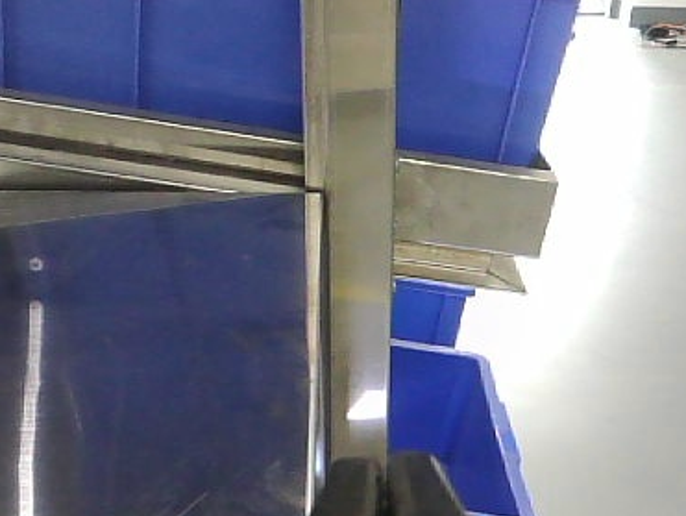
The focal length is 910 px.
[INFO] pixel (539, 474) depth (from camera): 1.607 m.
[INFO] distance camera to the rack post @ (350, 156): 0.647 m.
[INFO] depth reading for pixel (30, 315): 0.490 m.
